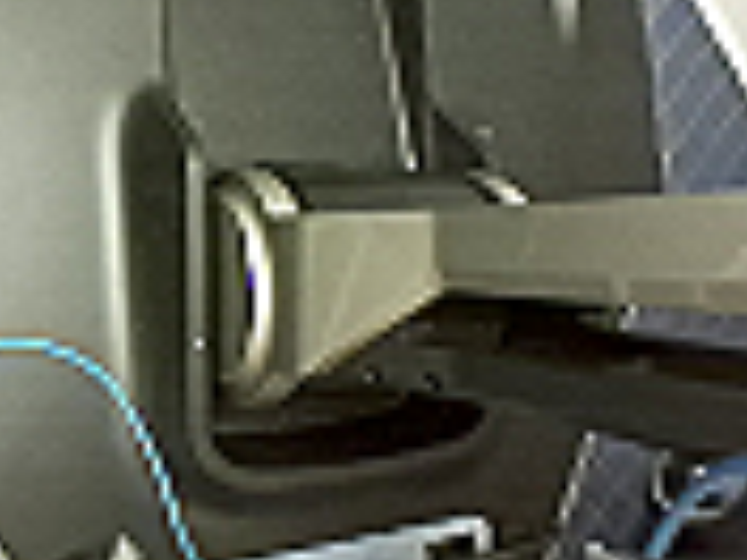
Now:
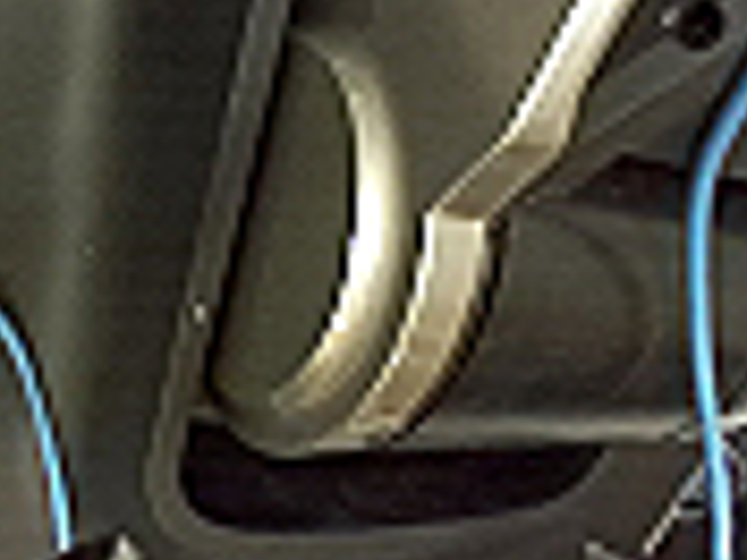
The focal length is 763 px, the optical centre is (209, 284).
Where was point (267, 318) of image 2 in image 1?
[231, 330]
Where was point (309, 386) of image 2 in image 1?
[256, 354]
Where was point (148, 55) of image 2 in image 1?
[145, 218]
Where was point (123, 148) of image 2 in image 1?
[142, 268]
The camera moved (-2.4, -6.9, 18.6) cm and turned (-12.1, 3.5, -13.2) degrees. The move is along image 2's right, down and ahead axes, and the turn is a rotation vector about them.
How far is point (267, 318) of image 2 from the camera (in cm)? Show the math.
Same point in image 1: (231, 330)
Lens distortion: small
Without the rotation = (231, 330) rotated by (12.1, -3.5, 13.2) degrees = (192, 168)
Disparity in y = 168 - 318 = -150 px
Pixels from centre = 168 - 284 = -116 px
Depth = (focal length * move down - pixels from centre * move ahead) / disparity = (763 * (-6.9) - (-116) * 18.6) / (-150) = (-5264.7 - (-2157.6)) / (-150) = -3107.1 / (-150) = 20.7 cm
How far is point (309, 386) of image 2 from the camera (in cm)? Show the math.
Same point in image 1: (256, 354)
Lens distortion: small
Without the rotation = (256, 354) rotated by (12.1, -3.5, 13.2) degrees = (211, 197)
Disparity in y = 197 - 386 = -189 px
Pixels from centre = 197 - 284 = -87 px
Depth = (focal length * move down - pixels from centre * move ahead) / disparity = (763 * (-6.9) - (-87) * 18.6) / (-189) = (-5264.7 - (-1618.2)) / (-189) = -3646.5 / (-189) = 19.3 cm
